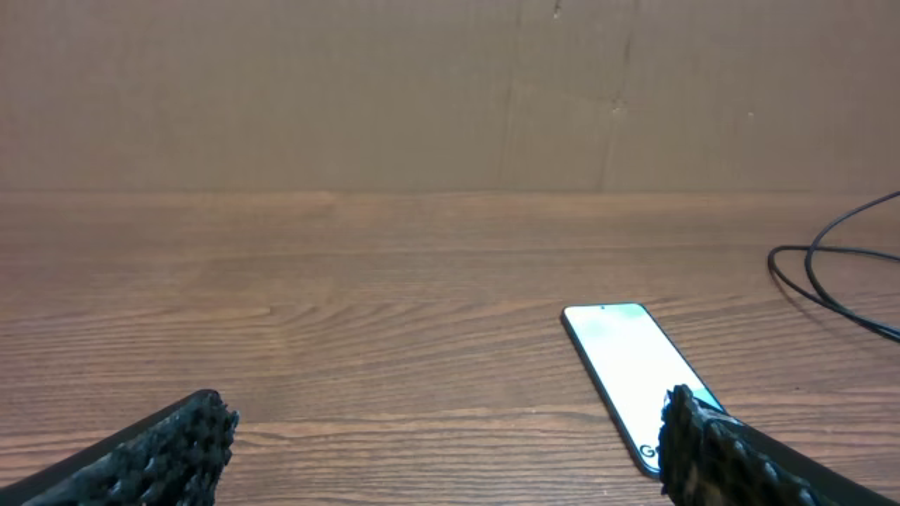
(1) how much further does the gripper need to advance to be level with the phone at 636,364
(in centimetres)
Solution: 19.7 cm
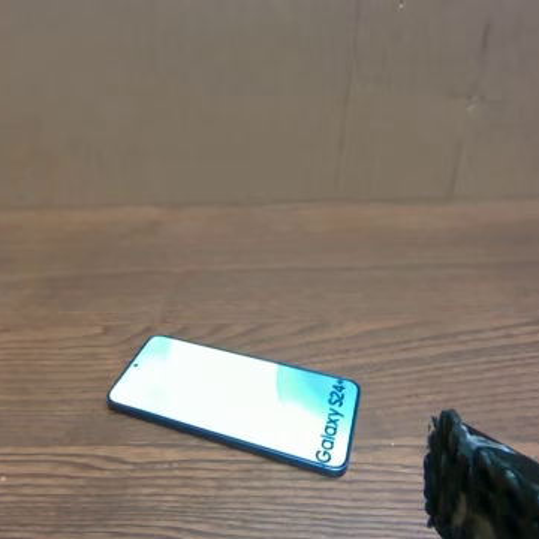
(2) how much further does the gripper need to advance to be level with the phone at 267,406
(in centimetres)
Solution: 17.2 cm
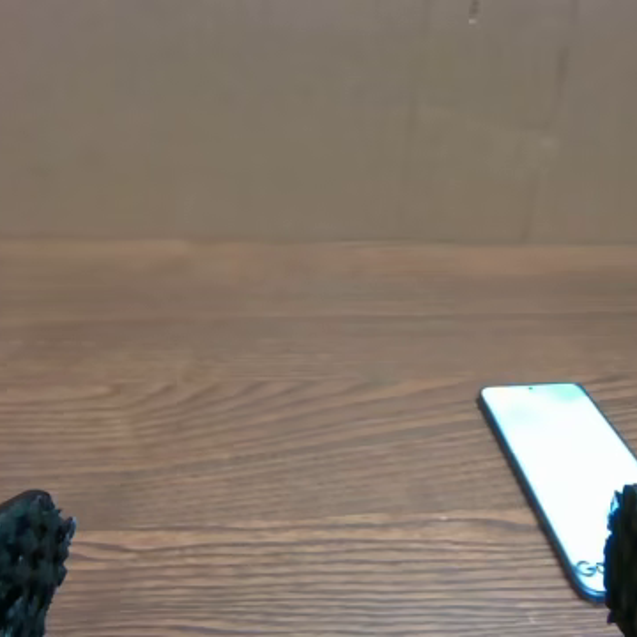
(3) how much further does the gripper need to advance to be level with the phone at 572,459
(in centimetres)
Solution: 19.8 cm
